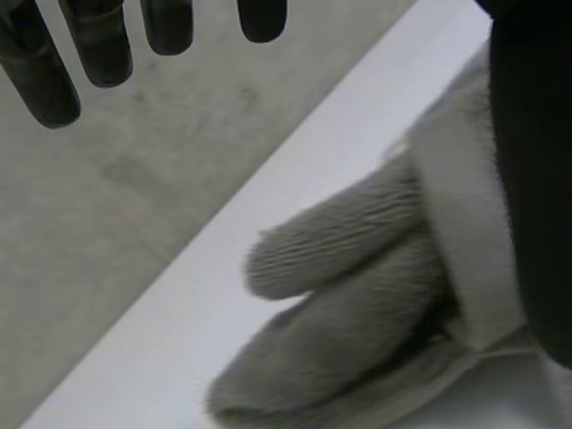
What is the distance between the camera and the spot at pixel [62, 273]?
About 57.0 cm from the camera.
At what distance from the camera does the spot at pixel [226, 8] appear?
Roughly 69.2 cm.
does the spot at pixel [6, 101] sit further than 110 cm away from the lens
no
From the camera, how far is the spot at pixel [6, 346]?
Its depth is about 53.8 cm.
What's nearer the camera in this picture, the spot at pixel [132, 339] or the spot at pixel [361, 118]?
Pretty sure it's the spot at pixel [132, 339].
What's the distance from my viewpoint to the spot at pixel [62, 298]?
Somewhere near 56.8 cm.
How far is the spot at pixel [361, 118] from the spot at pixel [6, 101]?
Straight line: 35.6 cm.
